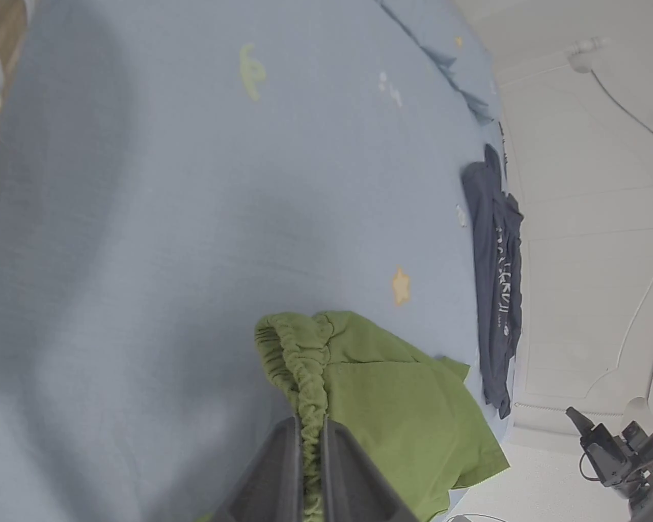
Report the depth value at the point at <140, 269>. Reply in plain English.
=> Depth: 11.0 centimeters.
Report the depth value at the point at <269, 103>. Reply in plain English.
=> Depth: 17.3 centimeters.
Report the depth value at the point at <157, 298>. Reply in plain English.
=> Depth: 11.4 centimeters.
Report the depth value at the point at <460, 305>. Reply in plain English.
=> Depth: 37.4 centimeters.
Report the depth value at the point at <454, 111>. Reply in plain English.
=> Depth: 48.4 centimeters.
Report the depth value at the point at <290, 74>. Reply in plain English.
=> Depth: 18.9 centimeters.
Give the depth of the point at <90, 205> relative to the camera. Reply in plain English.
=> It's 9.6 centimeters away.
